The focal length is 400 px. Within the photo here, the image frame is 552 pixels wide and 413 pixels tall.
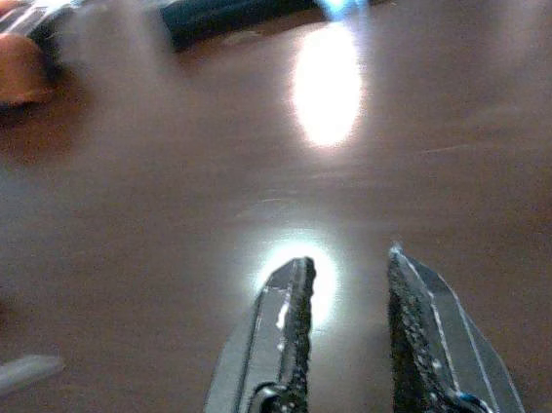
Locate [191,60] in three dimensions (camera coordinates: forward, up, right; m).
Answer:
(0.330, 0.120, -0.070)

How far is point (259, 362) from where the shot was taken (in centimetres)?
7.2

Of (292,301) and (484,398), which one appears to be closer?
(484,398)

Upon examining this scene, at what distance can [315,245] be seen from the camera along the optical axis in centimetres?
18.4

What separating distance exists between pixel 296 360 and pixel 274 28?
33.9 cm

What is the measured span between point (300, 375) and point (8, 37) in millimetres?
338

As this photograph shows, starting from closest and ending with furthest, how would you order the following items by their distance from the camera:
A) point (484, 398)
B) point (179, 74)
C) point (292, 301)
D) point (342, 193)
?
point (484, 398) → point (292, 301) → point (342, 193) → point (179, 74)

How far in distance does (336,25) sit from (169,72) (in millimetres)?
148

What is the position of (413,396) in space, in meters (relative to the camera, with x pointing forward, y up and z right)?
(0.075, -0.036, 0.026)

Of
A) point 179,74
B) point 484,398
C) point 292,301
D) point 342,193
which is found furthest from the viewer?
point 179,74

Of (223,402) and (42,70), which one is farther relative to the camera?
(42,70)

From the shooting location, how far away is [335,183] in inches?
8.21

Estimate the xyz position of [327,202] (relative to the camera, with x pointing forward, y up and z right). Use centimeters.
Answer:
(20.0, 0.2, 2.6)

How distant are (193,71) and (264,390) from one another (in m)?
0.290

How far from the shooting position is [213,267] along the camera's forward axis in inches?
7.24

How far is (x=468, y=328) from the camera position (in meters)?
0.075

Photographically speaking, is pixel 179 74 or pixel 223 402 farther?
pixel 179 74

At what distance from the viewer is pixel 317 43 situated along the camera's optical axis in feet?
1.060

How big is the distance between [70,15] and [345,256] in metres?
0.447

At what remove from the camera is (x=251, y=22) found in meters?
0.373

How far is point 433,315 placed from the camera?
0.079 metres

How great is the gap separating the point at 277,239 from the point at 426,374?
0.122 m

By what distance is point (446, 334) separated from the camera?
7.4cm
